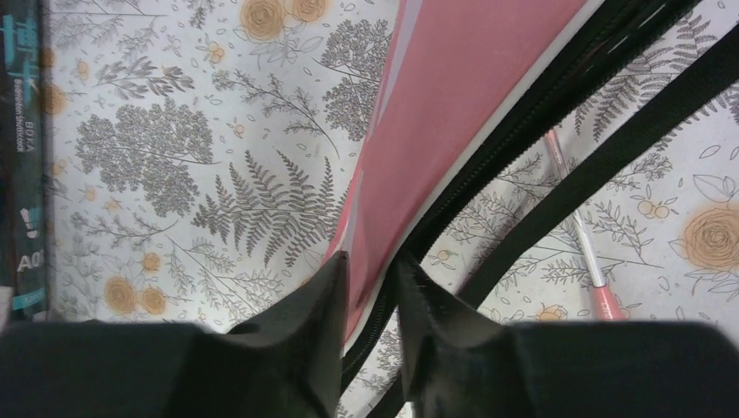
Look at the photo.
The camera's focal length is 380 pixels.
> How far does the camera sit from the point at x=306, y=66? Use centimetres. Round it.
Somewhere near 30cm.
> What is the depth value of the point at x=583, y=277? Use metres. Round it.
Close to 0.27m.
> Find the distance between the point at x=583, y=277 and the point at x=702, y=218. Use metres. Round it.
Close to 0.08m.
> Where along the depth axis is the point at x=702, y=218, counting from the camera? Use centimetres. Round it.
Looks like 25cm.
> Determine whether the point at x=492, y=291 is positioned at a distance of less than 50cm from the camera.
yes
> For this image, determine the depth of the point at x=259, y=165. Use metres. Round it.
Roughly 0.32m from the viewpoint.
